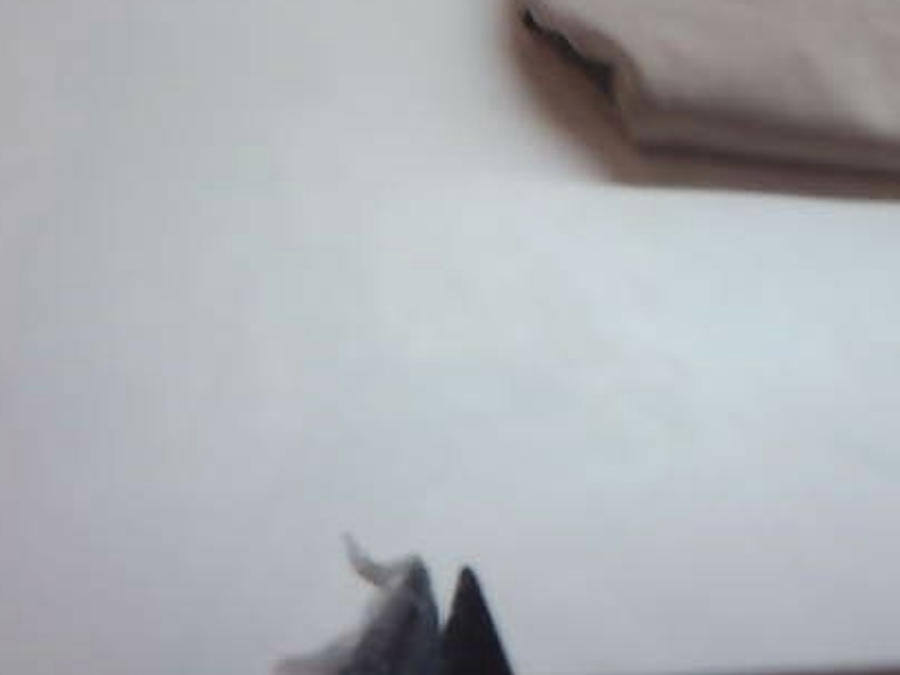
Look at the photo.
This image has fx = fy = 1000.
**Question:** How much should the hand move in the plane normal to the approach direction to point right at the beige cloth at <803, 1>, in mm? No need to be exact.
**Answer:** Right by 112mm, down by 43mm.

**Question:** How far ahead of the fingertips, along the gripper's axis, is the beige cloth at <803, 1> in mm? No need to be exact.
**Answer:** 320mm.

